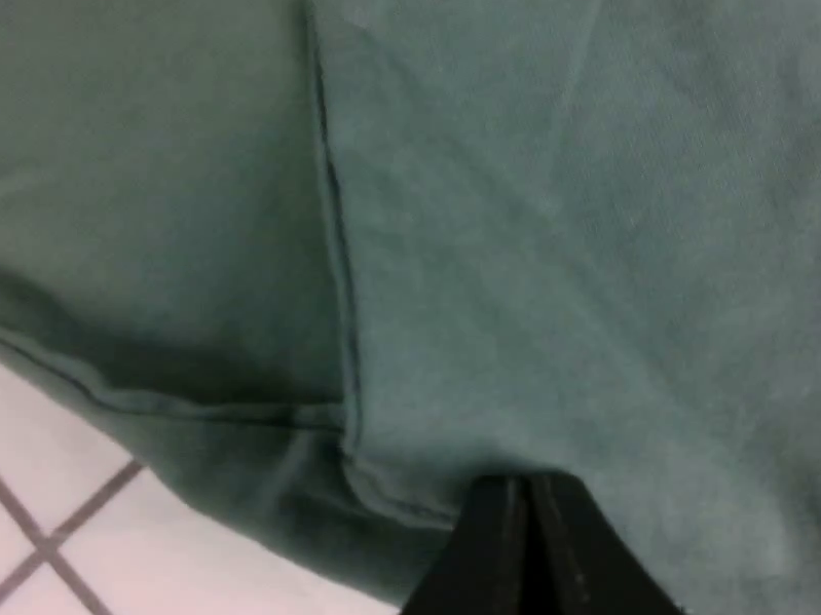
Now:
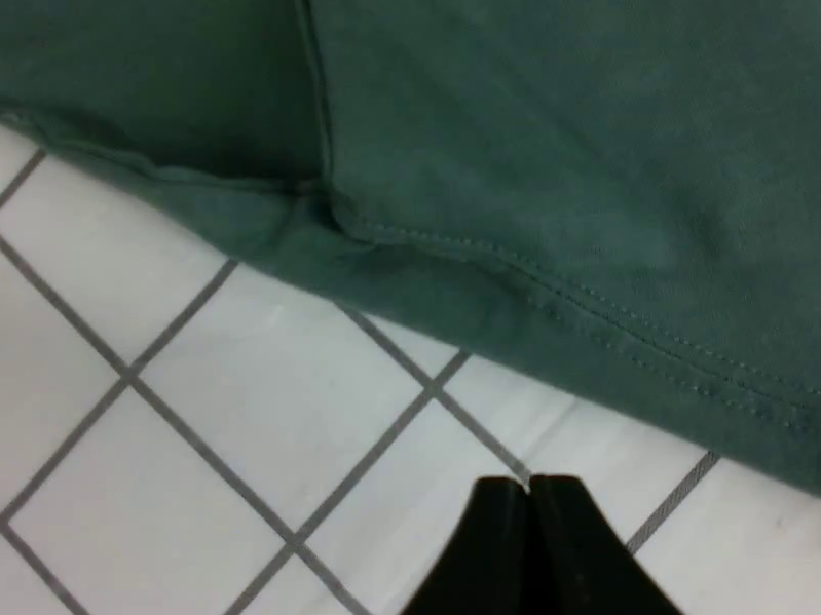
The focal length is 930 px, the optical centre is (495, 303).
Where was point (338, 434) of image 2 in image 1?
out of view
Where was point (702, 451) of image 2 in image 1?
out of view
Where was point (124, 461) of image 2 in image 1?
out of view
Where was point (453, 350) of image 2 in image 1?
hidden
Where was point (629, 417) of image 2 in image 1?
out of view
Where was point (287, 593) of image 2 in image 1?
out of view
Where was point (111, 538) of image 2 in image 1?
out of view
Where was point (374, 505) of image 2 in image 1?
out of view
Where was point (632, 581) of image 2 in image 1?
on the gripper
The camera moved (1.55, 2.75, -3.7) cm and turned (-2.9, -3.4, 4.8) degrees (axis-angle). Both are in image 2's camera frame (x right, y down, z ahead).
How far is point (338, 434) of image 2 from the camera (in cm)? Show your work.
Same point in image 1: out of view, so can't triangulate
Depth ≈ 19.9 cm
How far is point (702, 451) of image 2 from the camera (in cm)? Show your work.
Same point in image 1: out of view, so can't triangulate
Depth ≈ 18.8 cm
